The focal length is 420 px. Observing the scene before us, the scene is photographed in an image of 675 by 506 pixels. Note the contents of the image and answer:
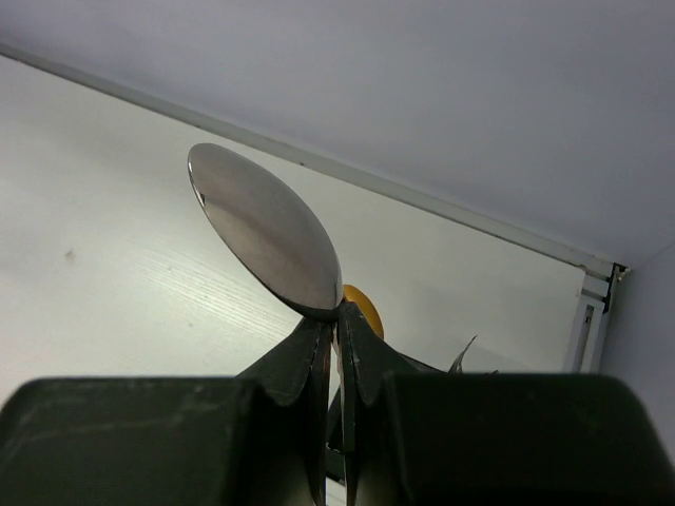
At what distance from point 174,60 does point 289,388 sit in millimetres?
632

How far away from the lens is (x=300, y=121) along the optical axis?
1.893 feet

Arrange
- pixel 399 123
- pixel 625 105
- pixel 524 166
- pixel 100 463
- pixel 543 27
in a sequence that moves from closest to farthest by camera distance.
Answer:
1. pixel 100 463
2. pixel 543 27
3. pixel 625 105
4. pixel 524 166
5. pixel 399 123

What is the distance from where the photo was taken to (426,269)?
0.524 meters

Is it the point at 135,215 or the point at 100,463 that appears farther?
the point at 135,215

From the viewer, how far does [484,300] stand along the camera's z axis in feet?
1.650

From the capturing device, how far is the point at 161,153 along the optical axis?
622 mm

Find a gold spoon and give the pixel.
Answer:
(364, 306)

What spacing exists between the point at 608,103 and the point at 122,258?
1.862 feet

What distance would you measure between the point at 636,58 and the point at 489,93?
0.389 feet

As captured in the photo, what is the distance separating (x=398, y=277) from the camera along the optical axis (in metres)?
0.520

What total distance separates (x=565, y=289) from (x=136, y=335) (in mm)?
525

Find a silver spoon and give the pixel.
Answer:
(264,227)

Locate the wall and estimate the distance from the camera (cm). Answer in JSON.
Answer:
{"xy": [422, 84], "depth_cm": 43.4}

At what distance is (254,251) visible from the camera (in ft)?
0.351

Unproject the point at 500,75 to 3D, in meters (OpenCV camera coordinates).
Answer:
(0.156, -0.165, 0.386)

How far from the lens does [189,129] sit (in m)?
0.643

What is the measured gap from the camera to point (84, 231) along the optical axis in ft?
1.854

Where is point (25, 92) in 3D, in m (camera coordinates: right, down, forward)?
(-0.519, -0.268, 0.692)

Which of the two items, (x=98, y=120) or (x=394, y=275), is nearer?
(x=394, y=275)
